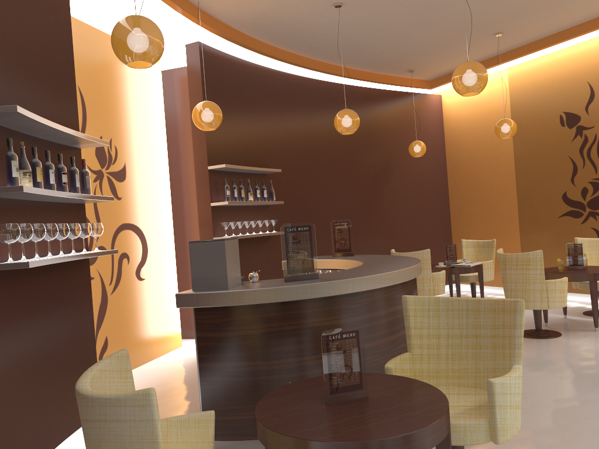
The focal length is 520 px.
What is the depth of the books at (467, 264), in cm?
780.1
